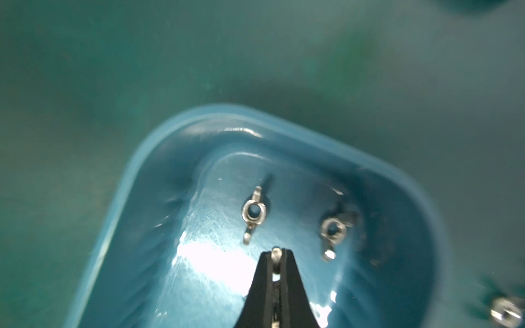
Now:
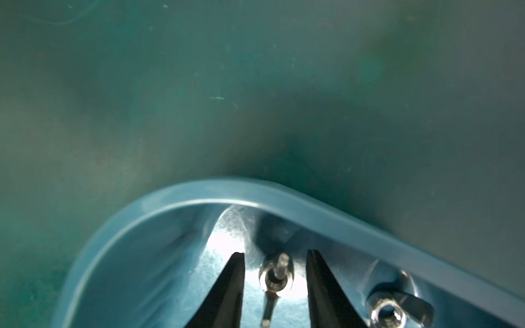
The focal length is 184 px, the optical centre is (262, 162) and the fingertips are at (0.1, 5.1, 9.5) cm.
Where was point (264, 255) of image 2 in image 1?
[245, 199]
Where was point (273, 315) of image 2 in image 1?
[252, 242]
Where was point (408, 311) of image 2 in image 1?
[344, 220]
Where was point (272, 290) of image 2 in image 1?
[251, 220]
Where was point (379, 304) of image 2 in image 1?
[326, 224]
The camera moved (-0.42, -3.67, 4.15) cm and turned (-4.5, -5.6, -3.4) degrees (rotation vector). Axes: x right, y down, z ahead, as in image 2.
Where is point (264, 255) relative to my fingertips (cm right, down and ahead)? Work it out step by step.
In image 1: (245, 199)
Lens distortion: small
With the camera's turn undone = (245, 199) rotated by (4.5, 5.6, 3.4) degrees = (261, 184)
Disparity in y = 184 - 255 = -71 px
Pixels from centre = 184 - 162 = 22 px
Depth = (focal length * move down - pixels from centre * move ahead) / disparity = (184 * (-3.67) - 22 * 4.15) / (-71) = (-675.28 - 91.3) / (-71) = -766.58 / (-71) = 10.8 cm
Right of the camera ~ 0.1 cm
Down from the camera ~ 5.1 cm
From the fingertips = (right, down, depth) - fingertips = (0.1, 5.1, 10.8) - (0.1, 5.1, 9.5) = (0.0, 0.0, 1.3) cm
Would closing now pinch that exact spot? maybe
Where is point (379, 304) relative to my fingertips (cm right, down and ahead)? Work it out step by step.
In image 1: (326, 224)
Lens distortion: small
With the camera's turn undone = (326, 224) rotated by (4.5, 5.6, 3.4) degrees = (342, 215)
Disparity in y = 215 - 304 = -89 px
Pixels from centre = 215 - 162 = 53 px
Depth = (focal length * move down - pixels from centre * move ahead) / disparity = (184 * (-3.67) - 53 * 4.15) / (-89) = (-675.28 - 219.95) / (-89) = -895.23 / (-89) = 10.1 cm
Right of the camera ~ 6.5 cm
Down from the camera ~ 7.3 cm
From the fingertips = (right, down, depth) - fingertips = (6.5, 7.3, 10.1) - (0.1, 5.1, 9.5) = (6.4, 2.2, 0.6) cm
Would closing now pinch that exact spot? no
